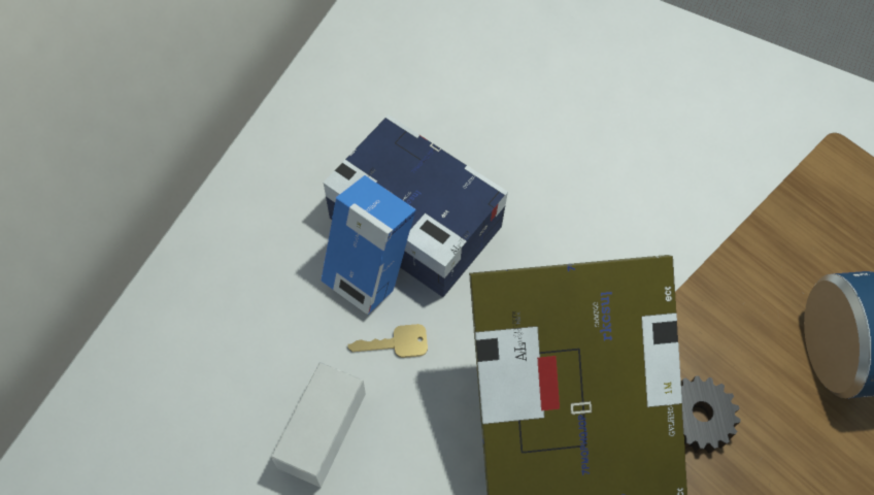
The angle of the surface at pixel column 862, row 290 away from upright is 67°.
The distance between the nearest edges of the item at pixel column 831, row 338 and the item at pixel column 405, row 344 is 27.4 cm.
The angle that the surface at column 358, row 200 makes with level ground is 18°.
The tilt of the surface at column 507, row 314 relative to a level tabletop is 32°.
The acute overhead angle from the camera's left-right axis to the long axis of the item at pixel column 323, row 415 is 67°.
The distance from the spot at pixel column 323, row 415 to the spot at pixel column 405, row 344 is 8.6 cm.
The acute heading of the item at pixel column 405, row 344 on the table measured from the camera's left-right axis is 6°.
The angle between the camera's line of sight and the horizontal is 63°.
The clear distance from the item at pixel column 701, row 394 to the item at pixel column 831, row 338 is 6.4 cm.
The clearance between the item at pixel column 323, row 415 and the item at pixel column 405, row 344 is 2.5 cm.
